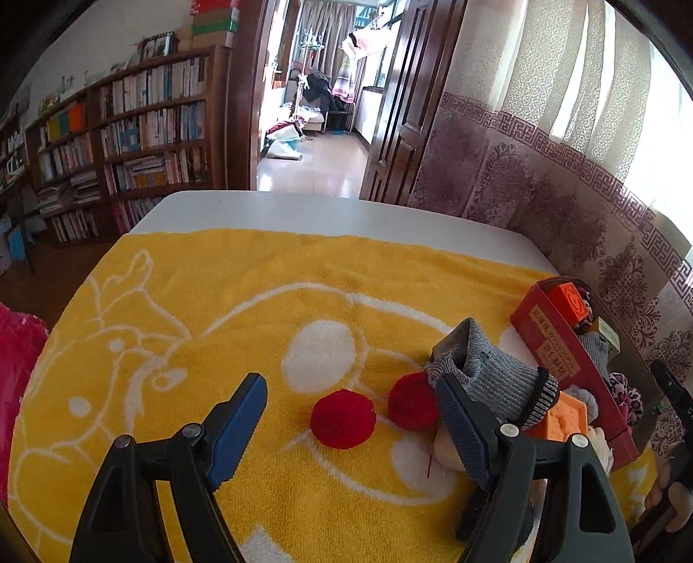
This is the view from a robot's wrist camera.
Tell me how far into the scene the surface at (233,100) sits, measured from the camera. Answer in centimeters. Round it.
About 100 cm

Depth comparison between the surface at (481,108) and the surface at (296,283): which is farther?
The surface at (481,108)

Okay, the surface at (549,287) versus the surface at (210,228): which one's closer to the camera?
The surface at (549,287)

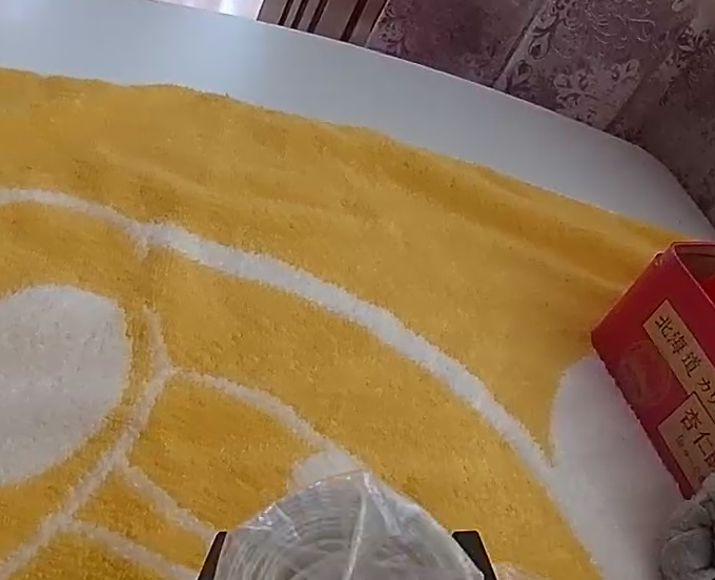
Tell me how far into the scene the surface at (570,61) sits, measured from the camera. Answer in centimeters. Round it.
About 51 cm

Depth comparison between the surface at (359,443) and the surface at (551,364): which is farther?
The surface at (551,364)

Okay, the surface at (451,356) versus the surface at (366,410): which one's closer to the camera?
The surface at (366,410)

